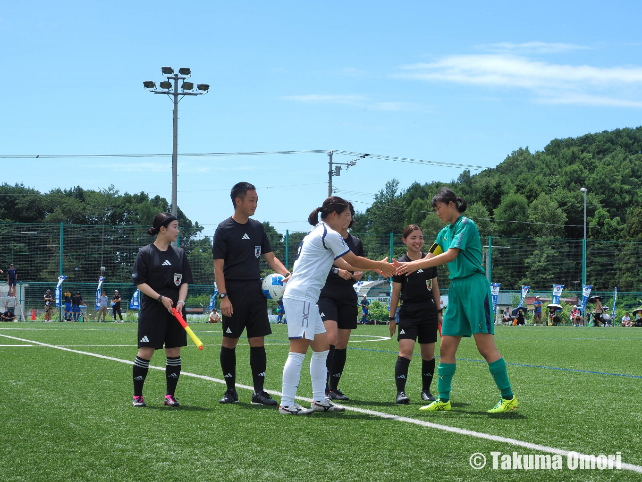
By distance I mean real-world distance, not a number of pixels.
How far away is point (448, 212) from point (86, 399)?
3.54 m

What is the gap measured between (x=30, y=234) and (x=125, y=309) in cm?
576

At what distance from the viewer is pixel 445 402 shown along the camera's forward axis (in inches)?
222

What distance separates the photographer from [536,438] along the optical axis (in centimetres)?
436

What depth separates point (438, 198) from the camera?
5684mm

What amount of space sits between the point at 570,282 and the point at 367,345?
2907 centimetres

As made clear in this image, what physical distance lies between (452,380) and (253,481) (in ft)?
16.3

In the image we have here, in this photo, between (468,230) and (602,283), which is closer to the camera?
(468,230)

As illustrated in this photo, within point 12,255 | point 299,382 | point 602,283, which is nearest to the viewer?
point 299,382

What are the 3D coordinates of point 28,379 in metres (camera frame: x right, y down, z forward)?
(-3.15, 1.49, 7.26)

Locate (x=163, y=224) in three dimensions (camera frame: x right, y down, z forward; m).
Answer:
(-1.40, -0.14, 5.99)

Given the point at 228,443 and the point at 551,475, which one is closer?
the point at 551,475

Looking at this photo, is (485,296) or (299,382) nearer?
(485,296)

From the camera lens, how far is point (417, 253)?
6645 mm

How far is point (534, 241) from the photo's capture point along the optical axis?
3894 cm

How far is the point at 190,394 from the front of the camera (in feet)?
21.1

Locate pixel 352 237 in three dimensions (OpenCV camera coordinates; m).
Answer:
(0.33, -0.03, 6.91)

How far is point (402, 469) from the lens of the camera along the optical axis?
3.55 metres

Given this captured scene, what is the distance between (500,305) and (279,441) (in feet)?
121

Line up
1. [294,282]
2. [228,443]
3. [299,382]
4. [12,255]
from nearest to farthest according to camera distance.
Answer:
[228,443] → [294,282] → [299,382] → [12,255]

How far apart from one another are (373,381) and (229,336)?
2.31 m

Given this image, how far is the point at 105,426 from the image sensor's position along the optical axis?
4711 mm

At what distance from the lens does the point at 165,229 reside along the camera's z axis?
19.6 ft
